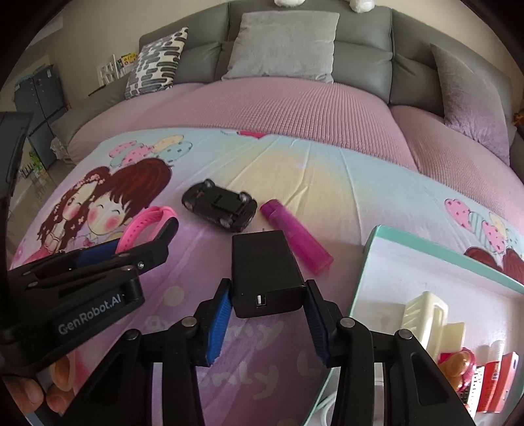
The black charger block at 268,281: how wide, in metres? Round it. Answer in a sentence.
To grasp the black charger block at 268,281, the gripper must open about 0.04 m.
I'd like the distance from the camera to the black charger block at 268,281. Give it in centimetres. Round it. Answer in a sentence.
From the viewpoint of this photo, the black charger block at 268,281 is 11 cm away.
